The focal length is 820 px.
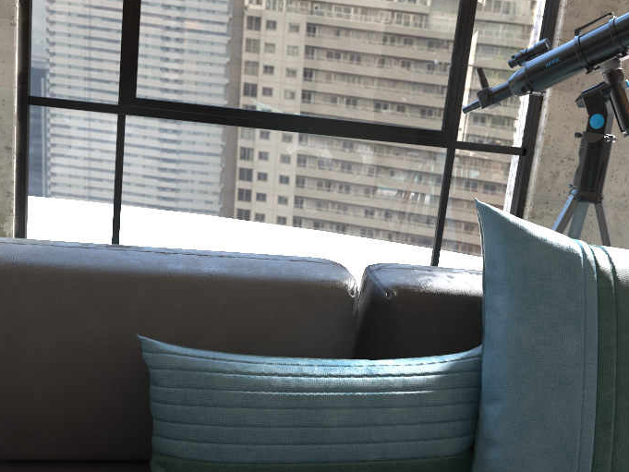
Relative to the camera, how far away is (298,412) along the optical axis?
116 cm

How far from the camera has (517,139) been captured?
302 cm

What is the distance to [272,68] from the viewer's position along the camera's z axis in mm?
2798

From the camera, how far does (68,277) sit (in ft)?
4.10

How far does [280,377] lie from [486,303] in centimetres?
35

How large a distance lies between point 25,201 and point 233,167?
680 millimetres

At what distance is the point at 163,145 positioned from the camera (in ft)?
9.14

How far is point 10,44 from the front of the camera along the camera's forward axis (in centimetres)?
257

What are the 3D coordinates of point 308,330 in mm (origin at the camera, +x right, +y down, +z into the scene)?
(-9, 152, 1315)

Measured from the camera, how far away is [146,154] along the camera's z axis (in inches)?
110

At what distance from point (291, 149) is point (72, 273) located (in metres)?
1.68

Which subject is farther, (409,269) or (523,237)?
(409,269)

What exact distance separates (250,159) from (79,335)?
1669 mm

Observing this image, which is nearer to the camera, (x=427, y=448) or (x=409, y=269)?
(x=427, y=448)

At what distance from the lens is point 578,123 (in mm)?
2968

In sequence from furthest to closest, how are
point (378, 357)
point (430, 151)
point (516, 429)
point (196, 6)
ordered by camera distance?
point (430, 151), point (196, 6), point (378, 357), point (516, 429)

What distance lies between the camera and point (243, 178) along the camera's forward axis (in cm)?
286

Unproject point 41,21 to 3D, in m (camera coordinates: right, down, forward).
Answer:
(-0.85, -0.66, 2.64)

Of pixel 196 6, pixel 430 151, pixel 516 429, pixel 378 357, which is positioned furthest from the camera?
pixel 430 151

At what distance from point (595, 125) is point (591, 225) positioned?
0.84 metres

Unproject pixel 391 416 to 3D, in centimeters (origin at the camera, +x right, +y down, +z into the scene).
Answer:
(11, 27, 119)

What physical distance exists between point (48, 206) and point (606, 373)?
2.08 m

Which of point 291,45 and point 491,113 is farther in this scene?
point 491,113
